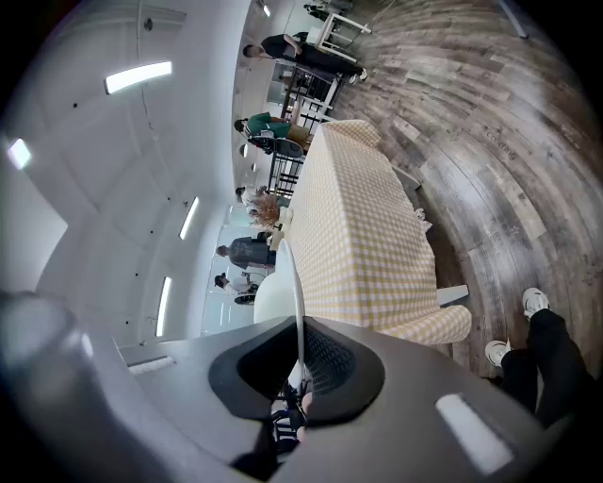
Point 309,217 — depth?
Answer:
51.7cm
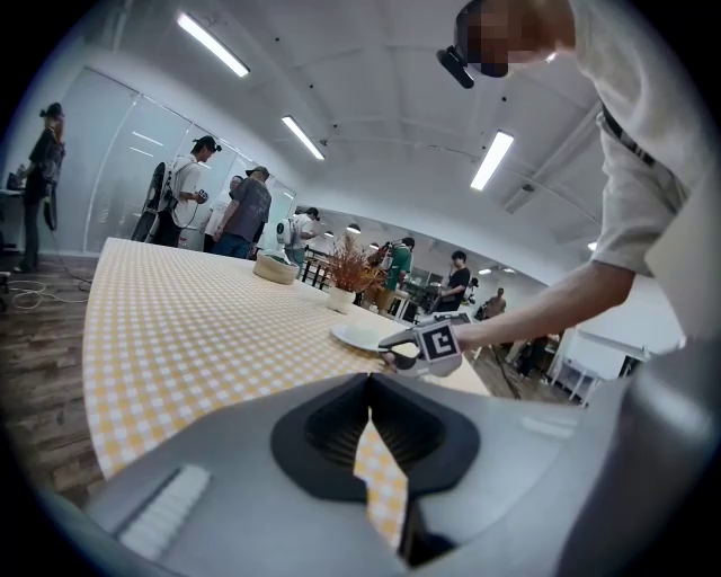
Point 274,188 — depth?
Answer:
348.8cm
